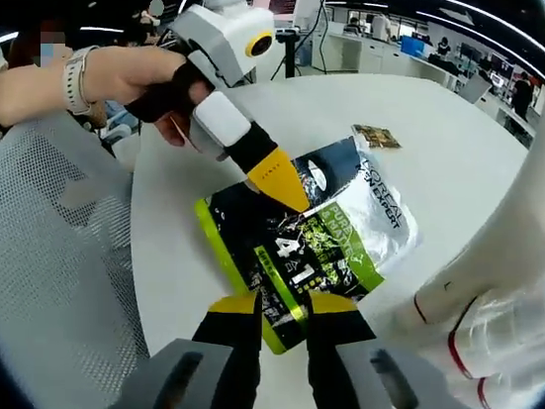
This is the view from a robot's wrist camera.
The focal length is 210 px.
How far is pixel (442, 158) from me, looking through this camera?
approximately 9.1in
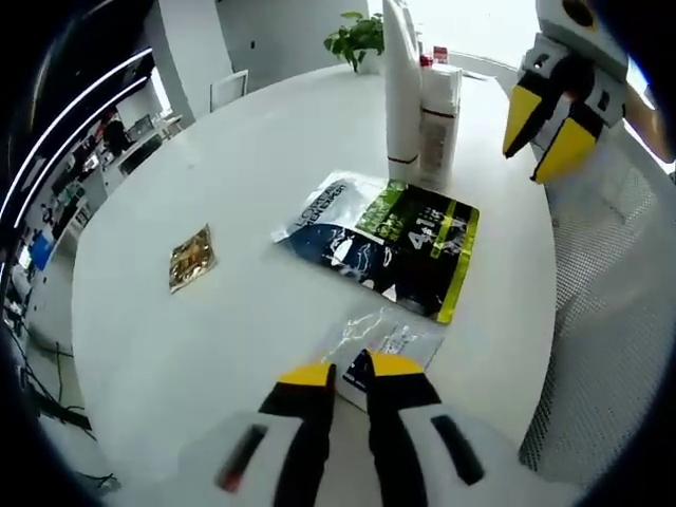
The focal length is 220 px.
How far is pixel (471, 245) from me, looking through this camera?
approximately 6.3in
